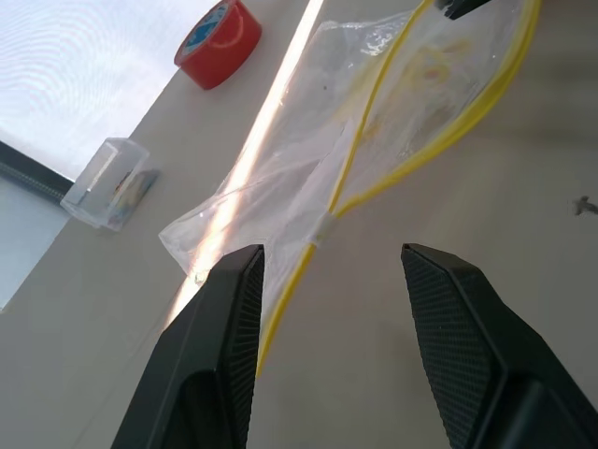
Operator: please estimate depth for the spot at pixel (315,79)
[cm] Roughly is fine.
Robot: Somewhere near 31 centimeters.
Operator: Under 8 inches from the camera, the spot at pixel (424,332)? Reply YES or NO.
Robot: YES
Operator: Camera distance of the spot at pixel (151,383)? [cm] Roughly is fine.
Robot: 6 centimeters or so.
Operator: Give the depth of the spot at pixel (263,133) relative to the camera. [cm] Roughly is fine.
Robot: Maybe 32 centimeters.
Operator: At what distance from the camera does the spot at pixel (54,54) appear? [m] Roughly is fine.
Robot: I'd estimate 0.72 meters.
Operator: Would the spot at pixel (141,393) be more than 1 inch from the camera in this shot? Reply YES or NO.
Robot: YES
